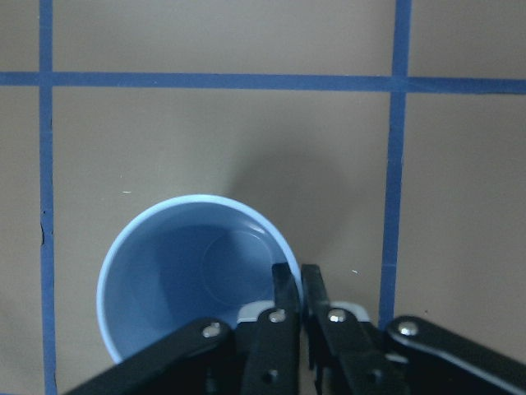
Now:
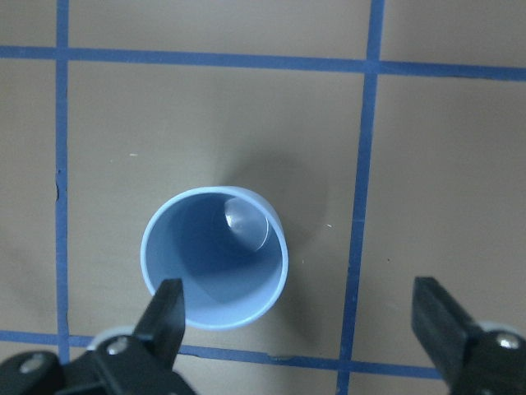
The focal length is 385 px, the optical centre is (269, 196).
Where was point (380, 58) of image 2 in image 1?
[408, 74]
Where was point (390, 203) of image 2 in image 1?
[426, 243]
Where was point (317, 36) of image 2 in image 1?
[334, 51]
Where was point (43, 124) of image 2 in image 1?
[25, 160]
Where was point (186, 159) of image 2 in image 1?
[186, 195]
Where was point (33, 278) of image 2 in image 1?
[17, 333]
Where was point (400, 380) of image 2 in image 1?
out of view
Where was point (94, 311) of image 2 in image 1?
[86, 370]
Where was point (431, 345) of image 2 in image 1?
on the gripper
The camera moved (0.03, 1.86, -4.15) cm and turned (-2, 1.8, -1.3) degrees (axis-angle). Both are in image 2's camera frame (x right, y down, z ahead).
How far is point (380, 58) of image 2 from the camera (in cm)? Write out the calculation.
In image 1: (408, 74)
Lens distortion: small
Corrected for the turn = (408, 74) rotated by (2, -1.8, 1.3) degrees = (399, 64)
Shift in x = 399 − 380 = 19 px
Pixels from centre = 399 − 269 = 130 px
Depth = (focal length × move right − pixels from centre × move ahead) / shift = (385 × 0.03 − 130 × (-4.15)) / 19 = (11.55 − (-539.5)) / 19 = 551.05 / 19 = 29.0 cm
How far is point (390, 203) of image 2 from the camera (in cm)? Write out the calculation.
In image 1: (426, 243)
Lens distortion: small
Corrected for the turn = (426, 243) rotated by (2, -1.8, 1.3) degrees = (411, 232)
Shift in y = 232 − 203 = 29 px
Pixels from centre = 232 − 196 = 36 px
Depth = (focal length × move down − pixels from centre × move ahead) / shift = (385 × 1.86 − 36 × (-4.15)) / 29 = (716.1 − (-149.4)) / 29 = 865.5 / 29 = 29.8 cm
